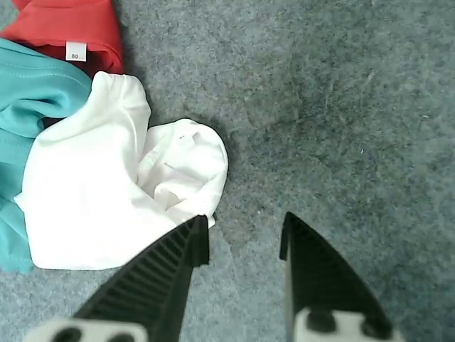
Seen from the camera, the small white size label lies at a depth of 224 mm.
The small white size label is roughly 14 mm across.
